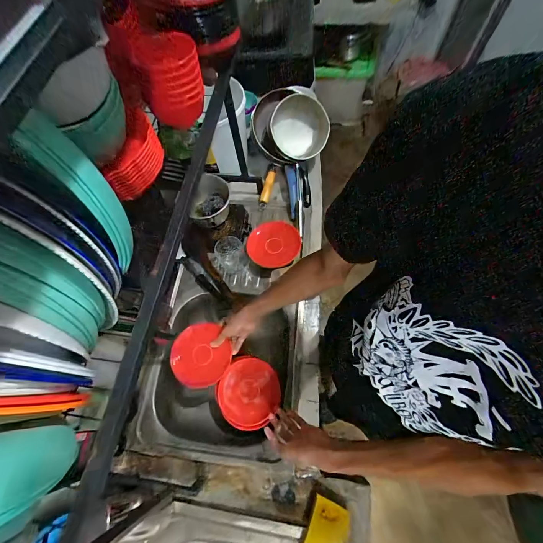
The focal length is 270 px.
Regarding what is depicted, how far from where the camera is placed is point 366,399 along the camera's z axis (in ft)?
2.37

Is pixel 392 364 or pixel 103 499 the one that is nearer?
pixel 392 364

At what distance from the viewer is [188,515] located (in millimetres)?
600

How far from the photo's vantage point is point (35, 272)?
21.9 centimetres

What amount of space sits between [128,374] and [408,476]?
25.12 inches

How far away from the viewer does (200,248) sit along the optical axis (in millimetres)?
821

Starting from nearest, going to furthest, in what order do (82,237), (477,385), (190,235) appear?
(82,237) < (477,385) < (190,235)

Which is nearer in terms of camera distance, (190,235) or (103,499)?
(103,499)

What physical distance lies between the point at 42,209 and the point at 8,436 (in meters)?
0.17

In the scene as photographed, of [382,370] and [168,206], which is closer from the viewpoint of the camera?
[382,370]

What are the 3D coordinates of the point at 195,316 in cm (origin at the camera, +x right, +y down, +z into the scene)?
(-24.3, 14.4, 87.7)

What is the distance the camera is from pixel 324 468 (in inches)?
18.40

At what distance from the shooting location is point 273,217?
0.92 meters

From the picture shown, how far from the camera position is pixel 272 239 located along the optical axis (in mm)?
821

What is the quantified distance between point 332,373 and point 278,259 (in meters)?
0.34

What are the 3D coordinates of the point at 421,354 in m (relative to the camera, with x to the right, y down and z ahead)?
(0.190, 0.104, 0.347)

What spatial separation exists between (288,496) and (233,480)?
13.0 centimetres

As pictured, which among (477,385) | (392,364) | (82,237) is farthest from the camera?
(392,364)

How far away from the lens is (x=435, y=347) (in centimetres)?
32.3

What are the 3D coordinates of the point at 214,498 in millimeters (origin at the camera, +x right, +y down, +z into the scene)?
(-127, 508, 614)

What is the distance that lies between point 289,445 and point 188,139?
668 mm

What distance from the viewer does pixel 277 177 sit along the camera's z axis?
946 millimetres

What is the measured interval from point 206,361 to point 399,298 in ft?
1.78
